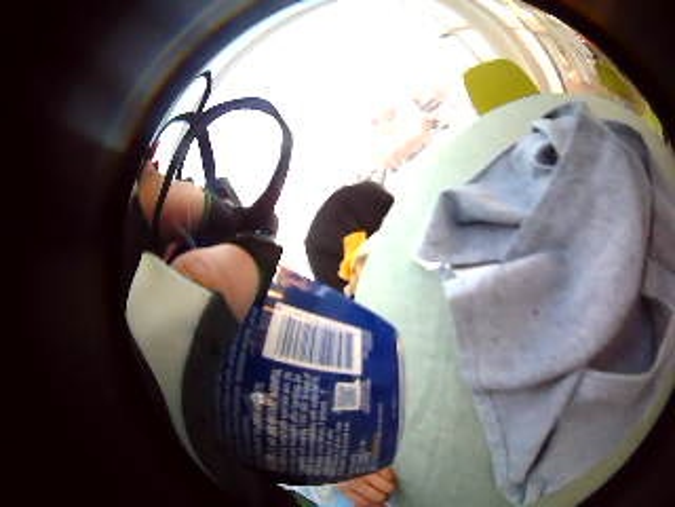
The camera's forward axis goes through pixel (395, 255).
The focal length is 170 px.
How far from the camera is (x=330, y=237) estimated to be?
2.553ft

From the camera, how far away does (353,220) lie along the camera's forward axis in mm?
753
